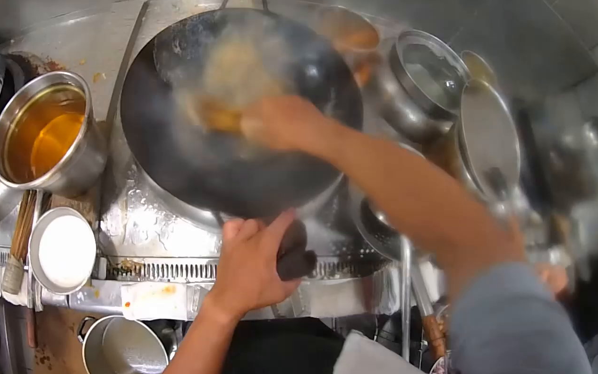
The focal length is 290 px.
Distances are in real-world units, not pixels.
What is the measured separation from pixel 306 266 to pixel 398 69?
64.0 cm

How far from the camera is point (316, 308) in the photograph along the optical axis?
567 millimetres

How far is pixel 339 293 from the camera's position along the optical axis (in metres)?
0.588

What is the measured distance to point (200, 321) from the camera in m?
0.345

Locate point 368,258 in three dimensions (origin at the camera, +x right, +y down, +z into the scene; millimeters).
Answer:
(173, 172, 683)

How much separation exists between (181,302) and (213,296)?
212 mm

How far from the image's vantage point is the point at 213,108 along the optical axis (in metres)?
0.554

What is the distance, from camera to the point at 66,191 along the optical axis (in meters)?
0.461

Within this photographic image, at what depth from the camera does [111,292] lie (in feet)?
1.562

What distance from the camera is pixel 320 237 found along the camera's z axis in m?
0.676

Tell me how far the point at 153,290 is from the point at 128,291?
5.5 centimetres

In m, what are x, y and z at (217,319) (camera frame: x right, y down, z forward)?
(-0.104, 0.171, 0.340)

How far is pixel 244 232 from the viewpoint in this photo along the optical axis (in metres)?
0.380

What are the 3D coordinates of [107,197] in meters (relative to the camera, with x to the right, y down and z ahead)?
(-0.444, 0.014, 0.574)

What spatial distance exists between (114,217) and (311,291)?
476 mm

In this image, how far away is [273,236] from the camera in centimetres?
35.8
